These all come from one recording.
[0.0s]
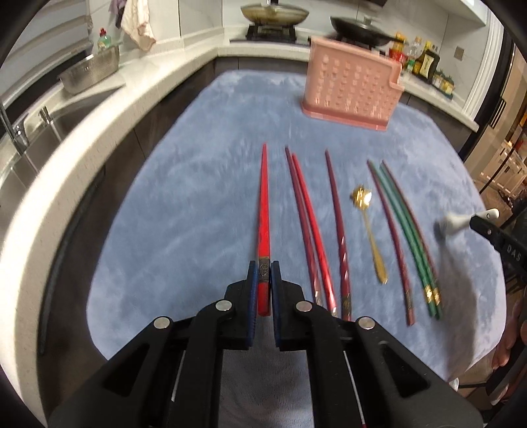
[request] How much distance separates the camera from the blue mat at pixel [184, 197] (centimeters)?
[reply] about 22.6cm
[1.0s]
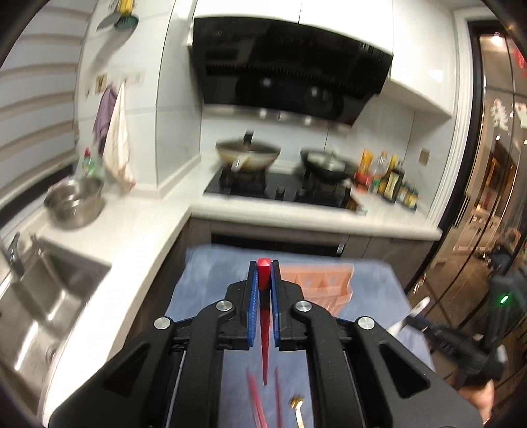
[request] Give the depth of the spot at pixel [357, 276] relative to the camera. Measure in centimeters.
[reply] about 58.7cm
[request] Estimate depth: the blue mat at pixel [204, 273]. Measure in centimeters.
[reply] about 53.2cm
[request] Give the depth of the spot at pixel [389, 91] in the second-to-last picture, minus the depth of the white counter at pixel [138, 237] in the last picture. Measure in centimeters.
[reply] -25.6cm
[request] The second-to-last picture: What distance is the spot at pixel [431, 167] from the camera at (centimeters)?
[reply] about 29.4cm
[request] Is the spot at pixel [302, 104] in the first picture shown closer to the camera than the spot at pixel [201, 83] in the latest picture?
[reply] yep
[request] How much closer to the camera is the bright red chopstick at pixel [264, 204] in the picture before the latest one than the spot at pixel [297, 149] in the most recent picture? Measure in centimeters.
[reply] 100.3cm
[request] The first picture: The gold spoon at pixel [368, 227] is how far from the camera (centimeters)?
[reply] about 21.5cm
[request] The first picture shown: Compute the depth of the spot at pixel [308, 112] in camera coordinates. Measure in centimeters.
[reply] about 33.4cm
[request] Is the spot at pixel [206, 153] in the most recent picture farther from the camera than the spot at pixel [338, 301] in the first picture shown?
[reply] yep
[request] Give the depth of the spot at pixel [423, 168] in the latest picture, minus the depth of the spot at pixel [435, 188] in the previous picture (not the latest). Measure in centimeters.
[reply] 73.9cm
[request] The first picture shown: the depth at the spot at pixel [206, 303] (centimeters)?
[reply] about 16.6cm
